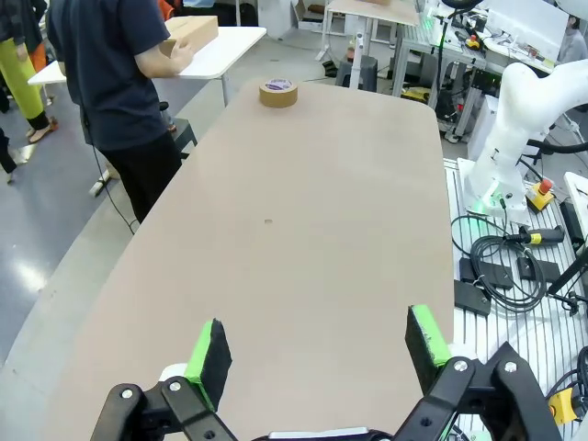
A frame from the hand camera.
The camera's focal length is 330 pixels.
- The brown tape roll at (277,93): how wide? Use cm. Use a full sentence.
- The true width of the brown tape roll at (277,93) is 10.5 centimetres.
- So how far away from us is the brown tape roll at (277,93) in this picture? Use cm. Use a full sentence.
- In this image, the depth of the brown tape roll at (277,93) is roughly 85.5 centimetres.
